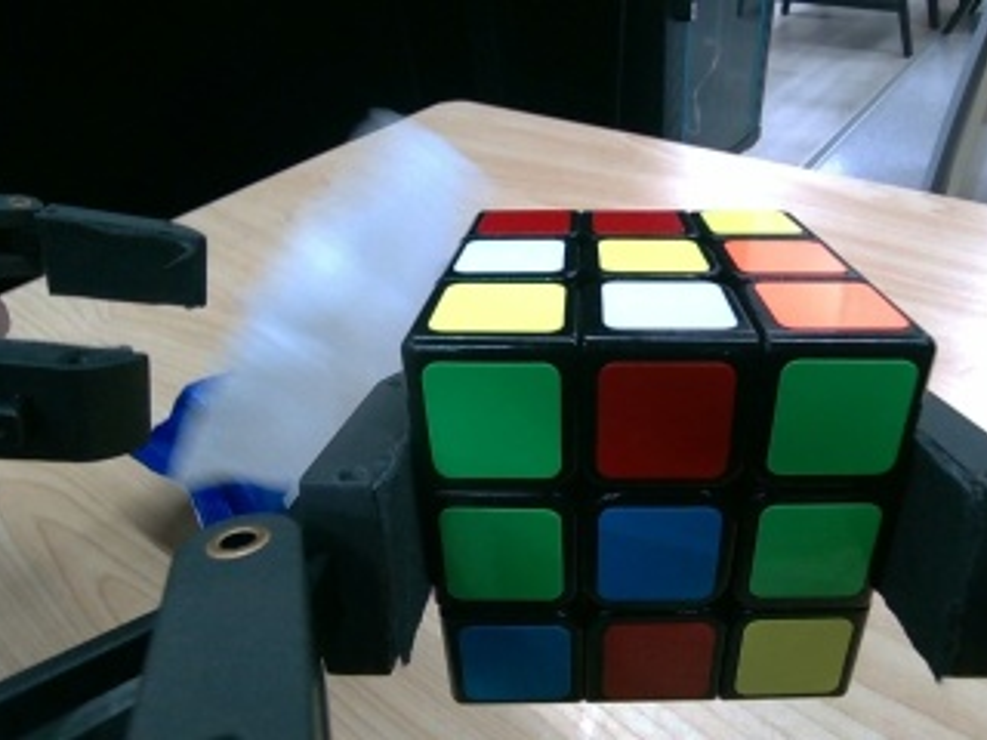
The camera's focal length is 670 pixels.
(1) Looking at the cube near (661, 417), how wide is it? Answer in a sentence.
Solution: From the image, the width of the cube near (661, 417) is estimated at 5 cm.
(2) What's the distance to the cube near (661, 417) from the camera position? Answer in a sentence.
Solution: From where the picture was taken, the cube near (661, 417) is about 7 cm away.
